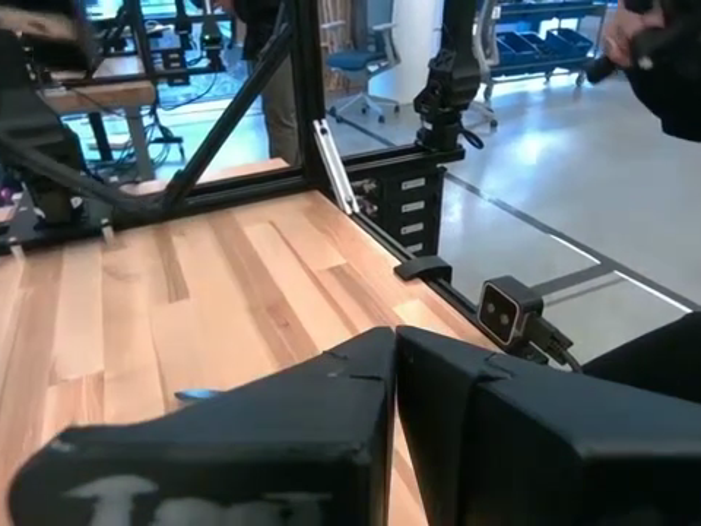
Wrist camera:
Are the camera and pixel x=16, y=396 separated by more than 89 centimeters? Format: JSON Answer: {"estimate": false}
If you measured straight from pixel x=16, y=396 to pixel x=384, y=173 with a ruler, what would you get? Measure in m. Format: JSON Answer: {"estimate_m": 0.577}
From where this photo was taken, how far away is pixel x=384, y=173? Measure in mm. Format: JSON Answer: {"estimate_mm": 782}
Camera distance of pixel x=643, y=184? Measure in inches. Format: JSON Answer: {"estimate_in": 111.9}
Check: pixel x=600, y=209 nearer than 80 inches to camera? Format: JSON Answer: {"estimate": false}
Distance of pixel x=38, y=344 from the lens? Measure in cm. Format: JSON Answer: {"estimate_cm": 44.2}
